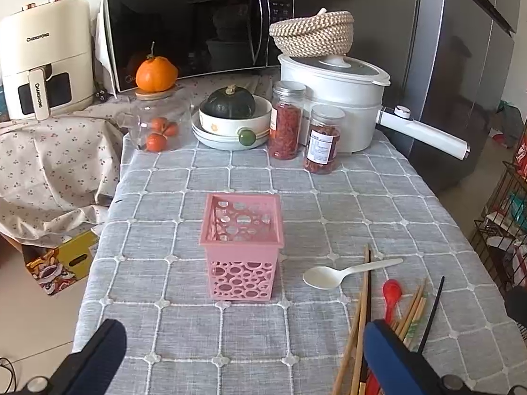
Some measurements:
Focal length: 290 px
Query: When rendering a z-buffer whose values increase with distance from the camera, which has the smaller value, the white spoon at pixel <344, 273> or the squash?
A: the white spoon B: the squash
Result: A
Query: Is the white spoon at pixel <344, 273> farther from the left or right edge of the photo?
A: right B: left
Result: B
Query: From the camera's angle, does the red spoon at pixel <390, 296> head right if it's pushed away from the squash?
A: yes B: no
Result: A
Query: Always grabbing the rightmost remaining item in view, which of the long handle or the squash gets picked second?
A: the squash B: the long handle
Result: A
Query: Reading the picture upward from its lower edge, which comes last, the red spoon at pixel <390, 296> or the long handle?
A: the long handle B: the red spoon
Result: A
